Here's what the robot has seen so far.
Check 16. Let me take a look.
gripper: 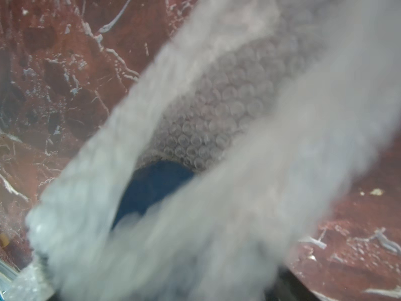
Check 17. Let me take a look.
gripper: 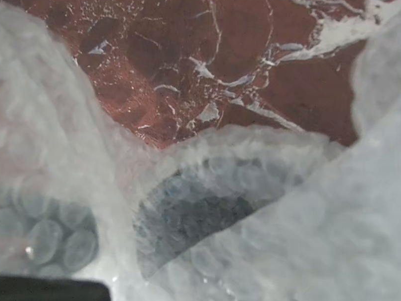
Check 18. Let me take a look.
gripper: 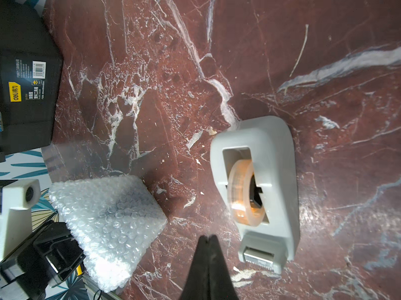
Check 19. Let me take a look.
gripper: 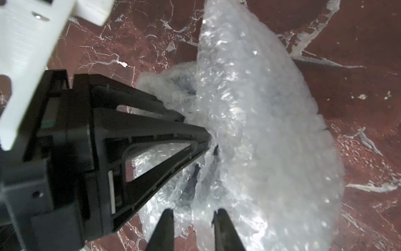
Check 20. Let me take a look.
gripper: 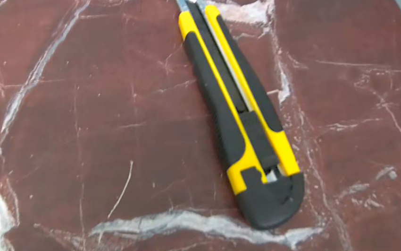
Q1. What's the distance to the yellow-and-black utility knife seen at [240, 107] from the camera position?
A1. 20.5 cm

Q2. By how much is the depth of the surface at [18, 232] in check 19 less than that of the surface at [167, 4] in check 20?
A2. 16.0 cm

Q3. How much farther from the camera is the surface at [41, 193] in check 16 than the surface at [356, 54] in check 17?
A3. 5.0 cm

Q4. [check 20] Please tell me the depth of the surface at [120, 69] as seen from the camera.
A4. 21.8 cm

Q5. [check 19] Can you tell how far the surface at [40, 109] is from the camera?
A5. 10.5 cm

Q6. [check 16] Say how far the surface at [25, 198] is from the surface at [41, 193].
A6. 5.7 cm

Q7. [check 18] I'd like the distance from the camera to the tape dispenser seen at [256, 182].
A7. 12.6 cm

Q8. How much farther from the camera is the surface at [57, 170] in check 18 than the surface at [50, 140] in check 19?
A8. 49.7 cm

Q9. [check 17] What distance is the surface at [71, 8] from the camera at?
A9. 24.3 cm

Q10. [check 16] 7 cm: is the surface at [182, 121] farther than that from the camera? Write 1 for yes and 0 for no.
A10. 1

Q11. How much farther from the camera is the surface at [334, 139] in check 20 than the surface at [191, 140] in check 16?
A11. 9.5 cm

